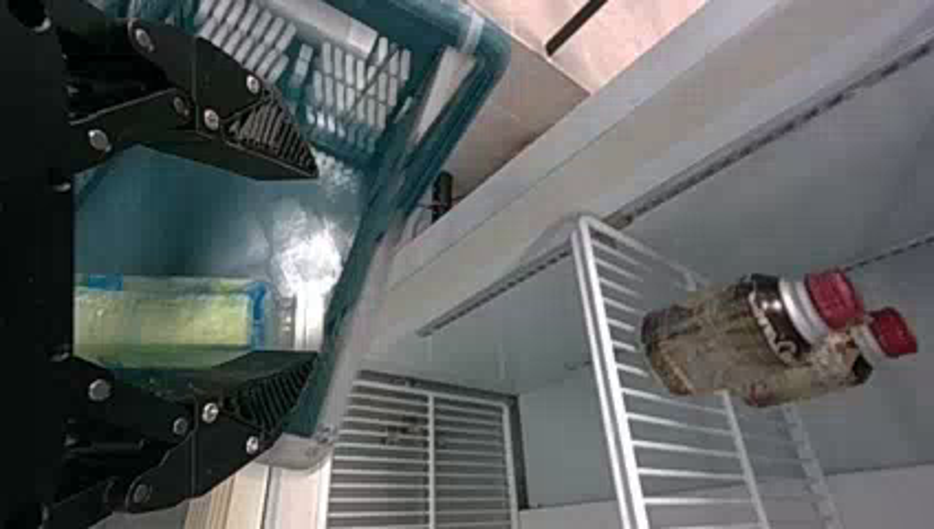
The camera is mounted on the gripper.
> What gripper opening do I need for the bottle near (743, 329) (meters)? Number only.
0.060
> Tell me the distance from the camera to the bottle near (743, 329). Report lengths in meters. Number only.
0.299
